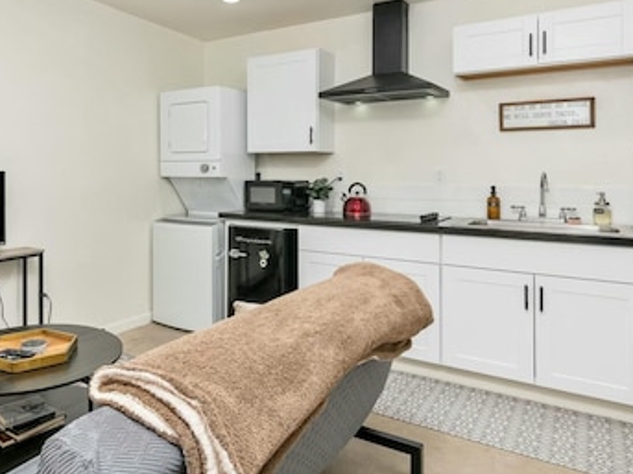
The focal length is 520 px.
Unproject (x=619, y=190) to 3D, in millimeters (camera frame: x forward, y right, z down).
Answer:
(3650, 1798, -309)

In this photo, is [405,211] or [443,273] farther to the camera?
[405,211]

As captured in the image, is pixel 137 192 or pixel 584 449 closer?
pixel 584 449

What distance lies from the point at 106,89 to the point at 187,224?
1.25 m

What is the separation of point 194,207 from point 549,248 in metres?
2.75

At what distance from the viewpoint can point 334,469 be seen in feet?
7.99

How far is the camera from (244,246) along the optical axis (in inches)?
156

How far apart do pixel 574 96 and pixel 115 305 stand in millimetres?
3516

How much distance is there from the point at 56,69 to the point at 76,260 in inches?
54.1

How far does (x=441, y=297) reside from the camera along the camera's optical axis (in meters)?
3.47

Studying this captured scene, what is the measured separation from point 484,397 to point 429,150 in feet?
5.69

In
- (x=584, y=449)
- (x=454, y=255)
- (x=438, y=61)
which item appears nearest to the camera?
(x=584, y=449)

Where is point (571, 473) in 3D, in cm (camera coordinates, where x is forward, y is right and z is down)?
(263, 105, 100)

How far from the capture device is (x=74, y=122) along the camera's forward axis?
11.4 ft

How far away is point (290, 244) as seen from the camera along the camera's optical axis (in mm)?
3803

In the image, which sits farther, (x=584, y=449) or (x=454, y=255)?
(x=454, y=255)

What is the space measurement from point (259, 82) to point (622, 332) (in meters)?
2.85

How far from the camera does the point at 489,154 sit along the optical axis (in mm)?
3934

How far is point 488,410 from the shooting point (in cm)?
321

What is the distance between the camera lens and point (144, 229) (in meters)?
4.21

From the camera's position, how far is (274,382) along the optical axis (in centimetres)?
114

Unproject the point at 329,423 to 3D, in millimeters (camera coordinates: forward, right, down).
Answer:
(1752, 21, 580)

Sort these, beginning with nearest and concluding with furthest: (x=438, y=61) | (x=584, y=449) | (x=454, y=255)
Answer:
(x=584, y=449) < (x=454, y=255) < (x=438, y=61)
